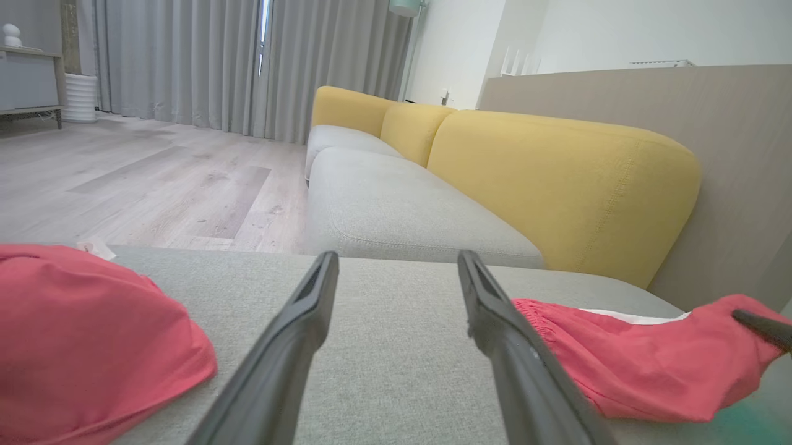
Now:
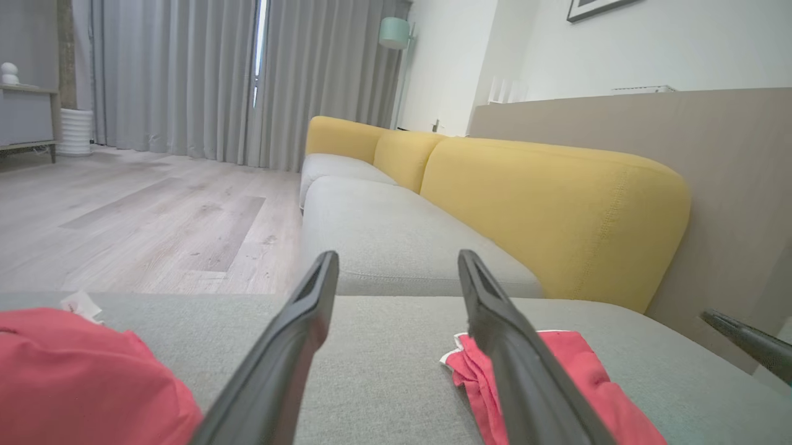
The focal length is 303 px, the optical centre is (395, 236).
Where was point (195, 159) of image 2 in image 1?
[200, 128]
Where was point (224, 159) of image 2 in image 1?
[229, 129]
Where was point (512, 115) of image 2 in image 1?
[524, 89]
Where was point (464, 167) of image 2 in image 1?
[473, 140]
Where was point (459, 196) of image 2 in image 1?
[466, 170]
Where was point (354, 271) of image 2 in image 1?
[360, 237]
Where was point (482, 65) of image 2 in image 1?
[496, 34]
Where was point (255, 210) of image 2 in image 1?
[261, 180]
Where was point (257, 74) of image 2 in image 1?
[263, 41]
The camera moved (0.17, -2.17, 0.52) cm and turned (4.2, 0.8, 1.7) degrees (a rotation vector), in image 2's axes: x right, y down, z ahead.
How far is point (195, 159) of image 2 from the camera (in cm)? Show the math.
Match in image 1: (200, 128)
Lens distortion: small
Corrected for the turn = (200, 128) rotated by (-4.2, -0.8, -1.7) degrees = (196, 157)
Parallax in y = 157 - 159 = -2 px, too small to triangulate
Depth by eye ≈ 311.0 cm
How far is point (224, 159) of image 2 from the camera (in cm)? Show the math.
Match in image 1: (229, 129)
Lens distortion: small
Corrected for the turn = (229, 129) rotated by (-4.2, -0.8, -1.7) degrees = (224, 158)
Parallax in y = 158 - 159 = -1 px, too small to triangulate
Depth by eye ≈ 323.9 cm
